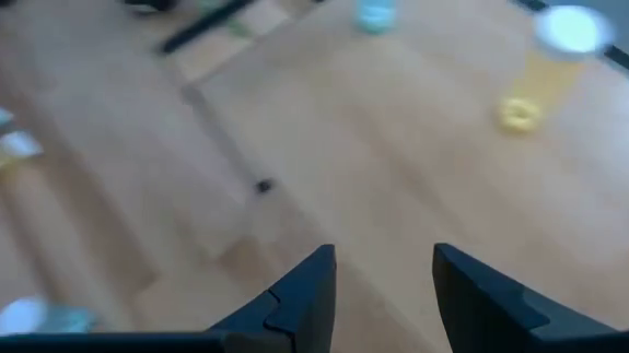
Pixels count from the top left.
I need the approach-axis distance from the fingertips to the yellow bottle @ (574, 34).
6.1 cm
to point at the yellow bottle @ (574, 34) how must the gripper move in left right and up down
Right: 7.7 cm, then up: 6.7 cm
